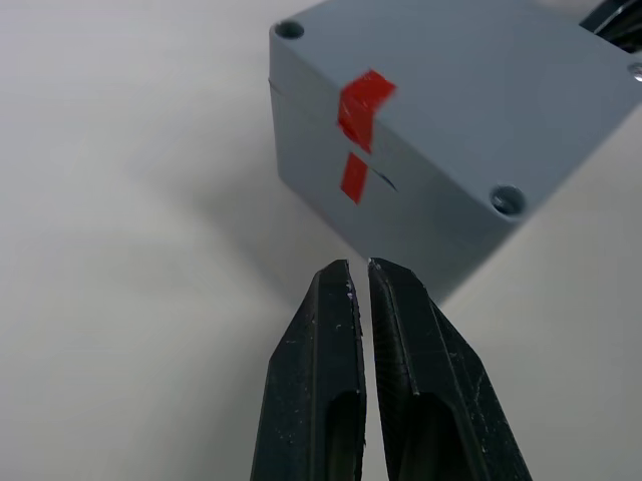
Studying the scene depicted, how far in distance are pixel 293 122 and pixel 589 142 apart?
3.02 inches

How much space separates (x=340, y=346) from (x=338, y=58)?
0.070 m

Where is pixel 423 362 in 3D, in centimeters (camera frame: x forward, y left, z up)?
(6.1, -1.6, -1.9)

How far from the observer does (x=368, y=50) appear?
0.100 metres

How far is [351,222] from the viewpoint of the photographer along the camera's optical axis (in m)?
0.129

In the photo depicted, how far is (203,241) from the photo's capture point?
5.66 inches

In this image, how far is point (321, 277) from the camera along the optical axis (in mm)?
82

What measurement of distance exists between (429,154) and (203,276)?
89 millimetres

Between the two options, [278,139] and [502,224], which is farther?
[278,139]

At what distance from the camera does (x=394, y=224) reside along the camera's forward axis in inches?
4.37

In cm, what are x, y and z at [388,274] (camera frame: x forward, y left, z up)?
(8.2, -1.4, -0.7)

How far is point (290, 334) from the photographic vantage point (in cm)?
7.0

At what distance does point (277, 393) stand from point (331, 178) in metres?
0.076

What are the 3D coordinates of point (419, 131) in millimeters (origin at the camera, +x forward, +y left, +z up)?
(87, -21, 24)

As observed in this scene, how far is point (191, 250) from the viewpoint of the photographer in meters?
0.142

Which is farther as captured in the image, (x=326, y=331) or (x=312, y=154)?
(x=312, y=154)

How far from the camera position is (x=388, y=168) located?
98 mm

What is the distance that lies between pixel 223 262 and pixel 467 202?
0.089 metres

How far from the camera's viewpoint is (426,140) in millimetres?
86
